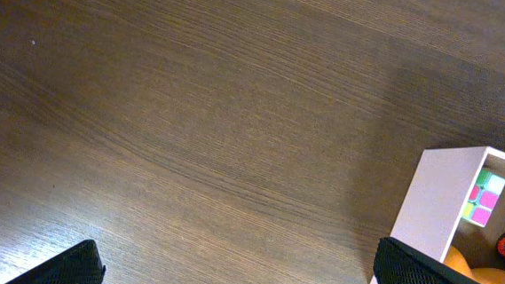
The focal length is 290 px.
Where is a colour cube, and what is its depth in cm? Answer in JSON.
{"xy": [490, 184], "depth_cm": 30.0}
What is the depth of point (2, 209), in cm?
39.5
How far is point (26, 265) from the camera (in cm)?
39.0
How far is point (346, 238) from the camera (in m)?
0.365
